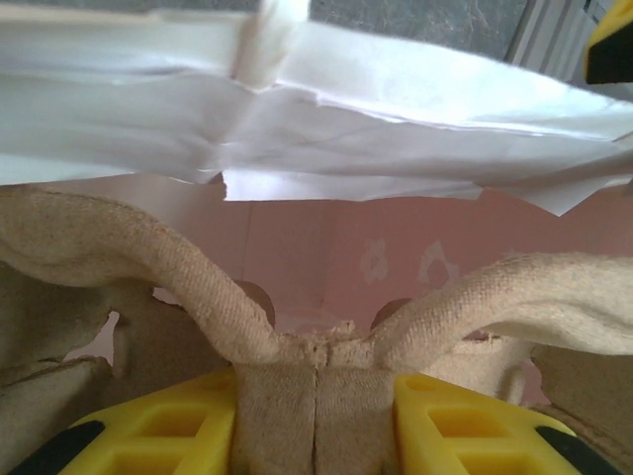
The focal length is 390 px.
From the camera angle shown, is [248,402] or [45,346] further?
[45,346]

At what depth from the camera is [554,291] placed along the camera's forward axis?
0.067 m

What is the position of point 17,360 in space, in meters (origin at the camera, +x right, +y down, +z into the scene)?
(-0.071, 0.029, 0.093)

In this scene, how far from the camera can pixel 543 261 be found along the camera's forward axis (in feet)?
0.220

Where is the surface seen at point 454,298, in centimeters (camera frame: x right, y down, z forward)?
(2.4, 1.0, 6.4)

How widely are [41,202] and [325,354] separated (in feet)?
0.177

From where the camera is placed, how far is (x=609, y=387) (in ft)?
0.332

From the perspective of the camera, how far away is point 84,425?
2.49 inches

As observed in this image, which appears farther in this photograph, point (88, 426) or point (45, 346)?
point (45, 346)

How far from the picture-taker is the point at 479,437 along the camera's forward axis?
0.063 meters

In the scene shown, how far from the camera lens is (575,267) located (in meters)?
0.067

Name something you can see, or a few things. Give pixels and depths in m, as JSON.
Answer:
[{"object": "cardboard cup carrier", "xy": [188, 288], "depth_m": 0.061}]

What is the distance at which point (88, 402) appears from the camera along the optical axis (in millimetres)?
107

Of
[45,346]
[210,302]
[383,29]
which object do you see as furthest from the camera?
[383,29]

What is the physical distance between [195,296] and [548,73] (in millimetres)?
552

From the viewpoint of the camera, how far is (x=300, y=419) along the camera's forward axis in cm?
6.2

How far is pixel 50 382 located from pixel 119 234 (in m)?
0.062

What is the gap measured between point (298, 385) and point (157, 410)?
2.8cm
